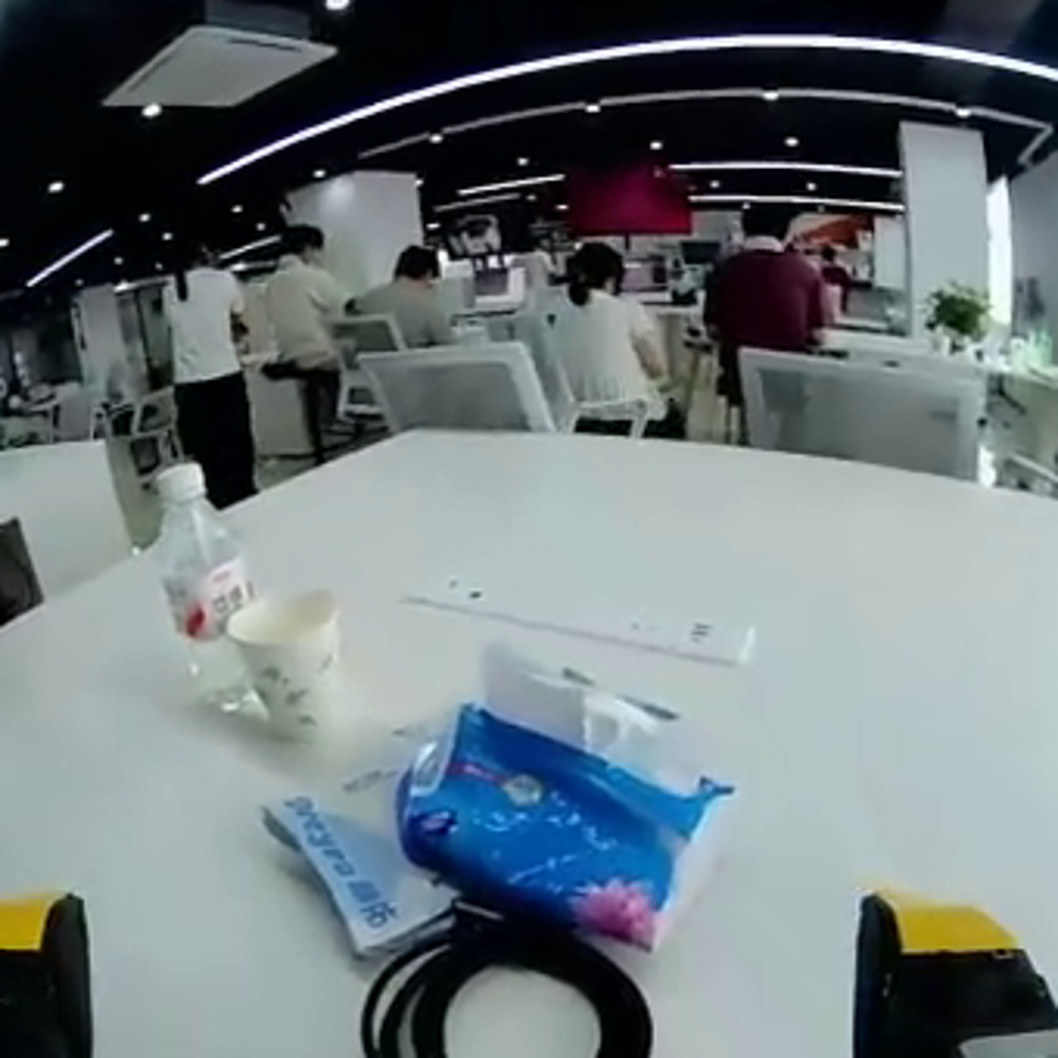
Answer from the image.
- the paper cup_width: 5.7 cm
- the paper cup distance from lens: 40.7 cm
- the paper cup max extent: 9.4 cm
